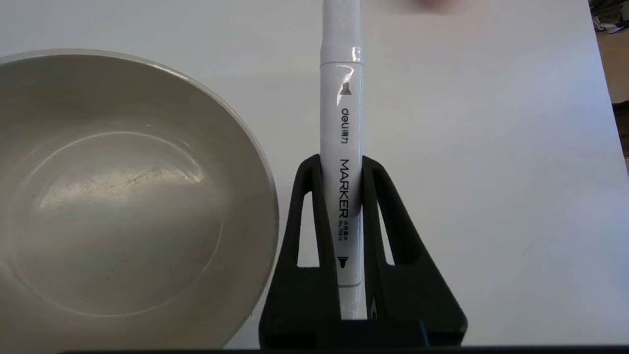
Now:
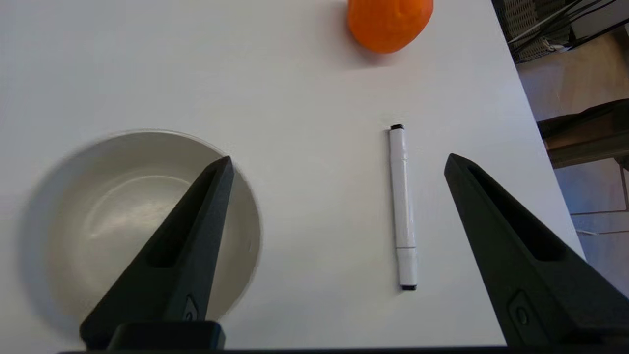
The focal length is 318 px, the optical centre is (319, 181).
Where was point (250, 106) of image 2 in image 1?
[267, 48]
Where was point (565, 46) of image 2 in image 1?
[617, 26]
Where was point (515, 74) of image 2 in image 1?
[591, 42]
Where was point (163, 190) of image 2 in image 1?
[137, 153]
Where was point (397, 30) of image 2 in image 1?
out of view
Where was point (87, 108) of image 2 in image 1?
[31, 26]
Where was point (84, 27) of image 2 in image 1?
out of view
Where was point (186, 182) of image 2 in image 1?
[170, 143]
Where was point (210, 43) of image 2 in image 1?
out of view
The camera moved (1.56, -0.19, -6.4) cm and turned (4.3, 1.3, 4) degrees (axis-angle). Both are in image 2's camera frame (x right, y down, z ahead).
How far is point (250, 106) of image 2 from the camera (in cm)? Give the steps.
Match in image 1: (267, 48)
Lens distortion: small
Without the rotation = (267, 48) rotated by (-4.3, -1.3, -4) degrees = (253, 79)
Parallax in y = 79 - 106 = -27 px
Pixels from centre = 79 - 181 = -102 px
Depth = (focal length · move down - pixels from centre · move ahead) / parallax = (318 · (-0.19) - (-102) · (-6.4)) / (-27) = (-60.42 - 652.8) / (-27) = -713.22 / (-27) = 26.4 cm
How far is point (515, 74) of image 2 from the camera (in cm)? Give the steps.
Match in image 1: (591, 42)
Lens distortion: small
Without the rotation = (591, 42) rotated by (-4.3, -1.3, -4) degrees = (562, 55)
Parallax in x = 562 - 515 = 47 px
Pixels from centre = 562 - 319 = 243 px
Depth = (focal length · move right - pixels from centre · move ahead) / parallax = (318 · 1.56 - 243 · (-6.4)) / 47 = (496.08 - (-1555.2)) / 47 = 2051.28 / 47 = 43.6 cm
